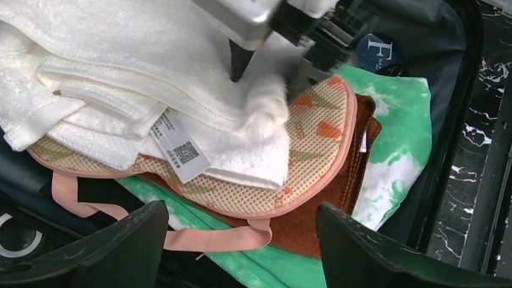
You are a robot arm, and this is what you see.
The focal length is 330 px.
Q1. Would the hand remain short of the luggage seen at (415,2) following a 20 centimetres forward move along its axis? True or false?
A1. true

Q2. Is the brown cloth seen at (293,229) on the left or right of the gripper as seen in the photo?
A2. right

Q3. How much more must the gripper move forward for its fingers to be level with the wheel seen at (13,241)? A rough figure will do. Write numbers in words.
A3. seven centimetres

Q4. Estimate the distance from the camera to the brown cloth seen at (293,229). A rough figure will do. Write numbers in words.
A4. twenty-eight centimetres

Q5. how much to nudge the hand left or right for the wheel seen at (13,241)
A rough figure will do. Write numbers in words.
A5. twenty-two centimetres to the left

